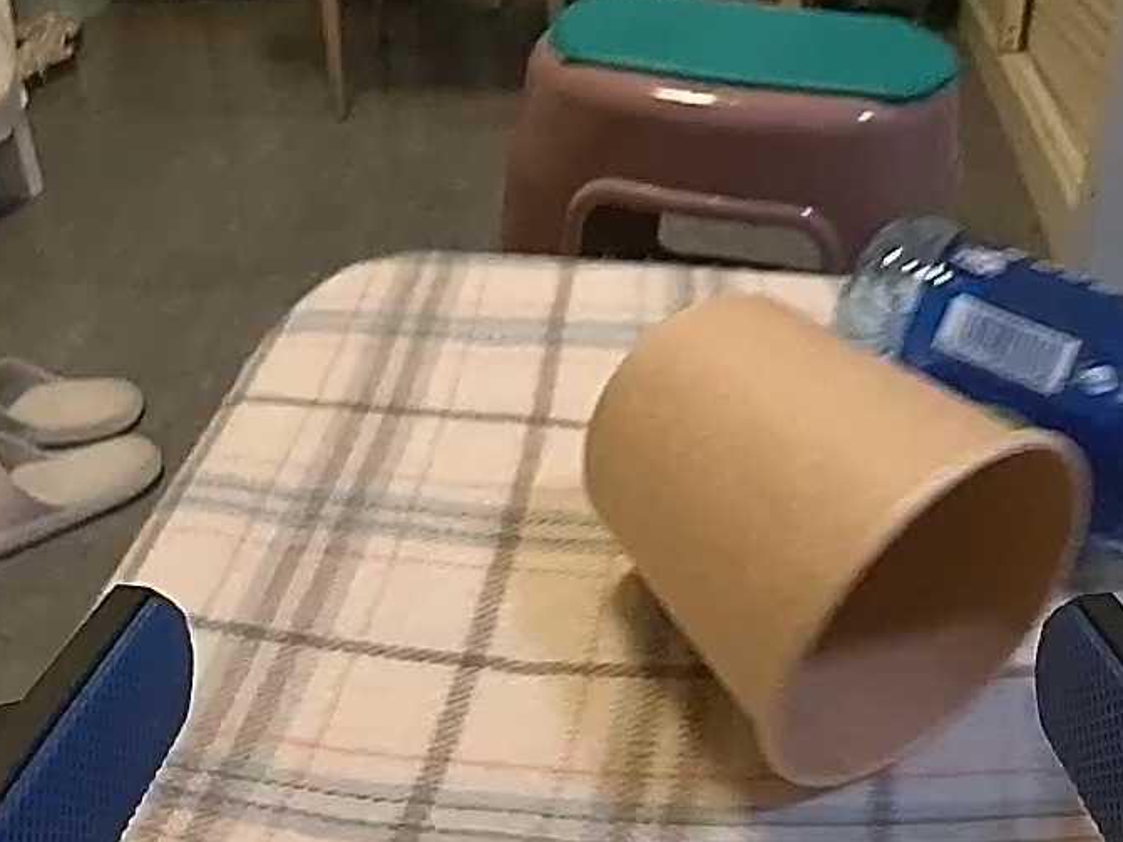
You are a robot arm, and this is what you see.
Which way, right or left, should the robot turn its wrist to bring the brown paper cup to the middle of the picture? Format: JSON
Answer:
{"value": "right"}
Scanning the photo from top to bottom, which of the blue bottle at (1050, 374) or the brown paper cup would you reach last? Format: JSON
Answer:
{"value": "the brown paper cup"}
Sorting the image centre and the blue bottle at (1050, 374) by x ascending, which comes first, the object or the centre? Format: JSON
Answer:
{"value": "the centre"}
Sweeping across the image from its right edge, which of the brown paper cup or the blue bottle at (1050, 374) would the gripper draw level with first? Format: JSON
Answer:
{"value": "the blue bottle"}
